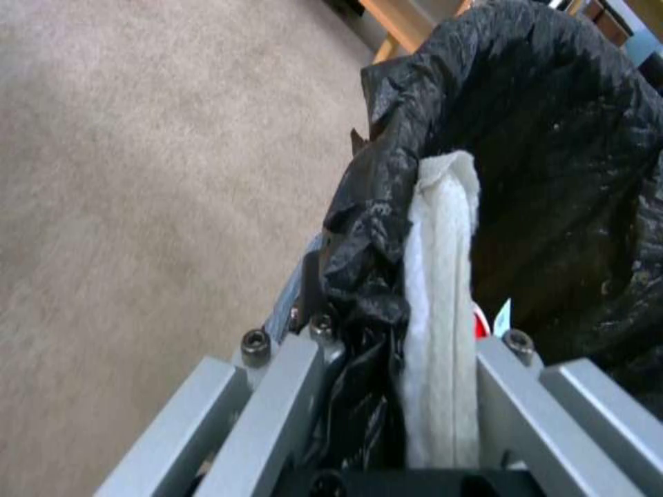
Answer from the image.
Check whether the distance from the camera to the bag at (366, 261) is below 40 mm. (Y/N)
N.
Can you see whether the spot at pixel (535, 129) or the spot at pixel (391, 132) is farther from the camera?
The spot at pixel (535, 129).
Which object, the spot at pixel (250, 159) or the spot at pixel (122, 416), has more distance to the camera?
The spot at pixel (250, 159).
Say the depth of the spot at pixel (448, 38).
115 mm.
Need to know the nearer one: the spot at pixel (50, 78) or the spot at pixel (302, 396).
The spot at pixel (302, 396).
What's the as-the-crow-flies distance from the bag at (366, 261) to the spot at pixel (250, 159)?
650 mm.
How far from the spot at pixel (391, 132) is the spot at pixel (448, 38)?
35 mm.
